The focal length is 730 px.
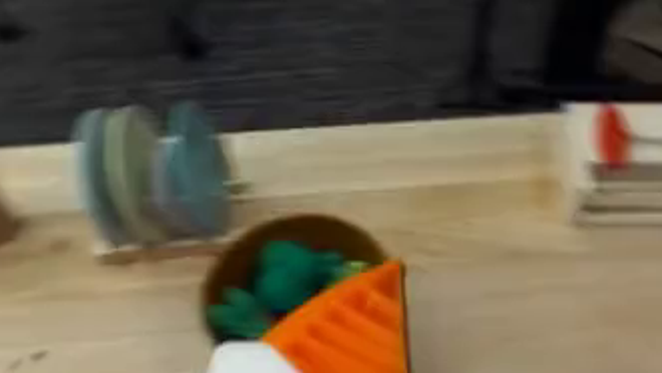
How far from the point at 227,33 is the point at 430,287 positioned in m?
1.75

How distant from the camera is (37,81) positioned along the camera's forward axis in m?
2.17

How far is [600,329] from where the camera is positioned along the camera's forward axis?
0.59m

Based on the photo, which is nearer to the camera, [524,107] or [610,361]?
[610,361]

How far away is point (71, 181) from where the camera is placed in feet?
2.42

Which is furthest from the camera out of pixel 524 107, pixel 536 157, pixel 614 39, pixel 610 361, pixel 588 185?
pixel 614 39

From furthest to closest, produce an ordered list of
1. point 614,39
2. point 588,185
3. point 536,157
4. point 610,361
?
1. point 614,39
2. point 536,157
3. point 588,185
4. point 610,361

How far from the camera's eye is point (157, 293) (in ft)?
2.11

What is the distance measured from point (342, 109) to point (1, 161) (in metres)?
1.32

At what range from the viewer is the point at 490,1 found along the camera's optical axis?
1673 mm

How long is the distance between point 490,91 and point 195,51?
84.3cm

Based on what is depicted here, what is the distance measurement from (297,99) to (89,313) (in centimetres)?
145.9

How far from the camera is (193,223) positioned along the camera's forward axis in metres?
0.62

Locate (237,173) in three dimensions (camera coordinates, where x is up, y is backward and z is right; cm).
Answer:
(1.1, -72.9, -8.9)

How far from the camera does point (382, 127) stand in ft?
2.48

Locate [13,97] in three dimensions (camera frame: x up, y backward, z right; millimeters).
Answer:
(236, -2132, -858)

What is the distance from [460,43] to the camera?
2167 mm

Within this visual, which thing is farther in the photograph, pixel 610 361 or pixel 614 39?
pixel 614 39

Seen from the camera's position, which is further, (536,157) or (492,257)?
(536,157)

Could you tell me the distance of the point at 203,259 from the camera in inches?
26.16

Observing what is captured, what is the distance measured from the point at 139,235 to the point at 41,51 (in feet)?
5.94

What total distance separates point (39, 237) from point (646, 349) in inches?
21.44

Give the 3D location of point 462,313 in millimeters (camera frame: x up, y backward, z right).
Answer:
(-108, -608, 112)
